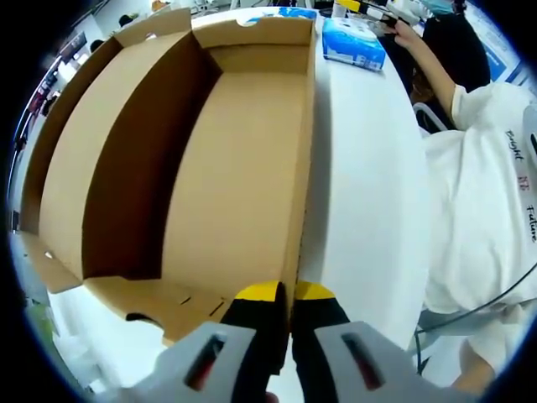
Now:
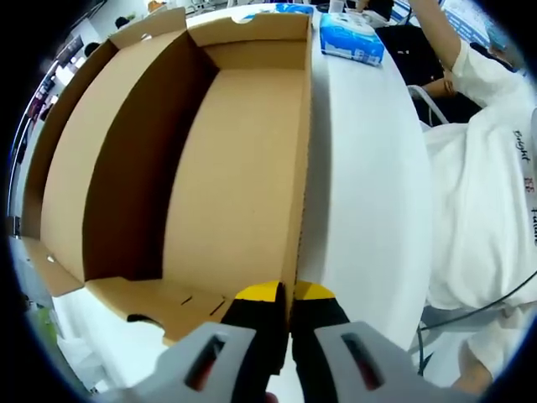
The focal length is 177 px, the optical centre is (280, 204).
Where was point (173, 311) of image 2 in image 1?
[173, 307]
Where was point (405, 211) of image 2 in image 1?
[403, 214]
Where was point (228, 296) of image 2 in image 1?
[227, 297]
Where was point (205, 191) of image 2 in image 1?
[207, 190]
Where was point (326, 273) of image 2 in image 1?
[325, 272]
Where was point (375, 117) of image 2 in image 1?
[375, 122]
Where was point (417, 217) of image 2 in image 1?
[415, 219]
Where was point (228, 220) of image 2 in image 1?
[230, 219]
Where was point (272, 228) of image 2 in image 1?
[273, 228]
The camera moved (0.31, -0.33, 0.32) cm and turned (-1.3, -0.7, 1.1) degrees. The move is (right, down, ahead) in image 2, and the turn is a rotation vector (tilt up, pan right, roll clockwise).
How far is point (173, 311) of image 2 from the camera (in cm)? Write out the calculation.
In image 1: (173, 307)
Lens distortion: too large to triangulate
Depth by eye ≈ 9.0 cm
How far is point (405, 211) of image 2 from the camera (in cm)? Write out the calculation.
In image 1: (403, 214)
Lens distortion: too large to triangulate
Depth by eye ≈ 15.6 cm
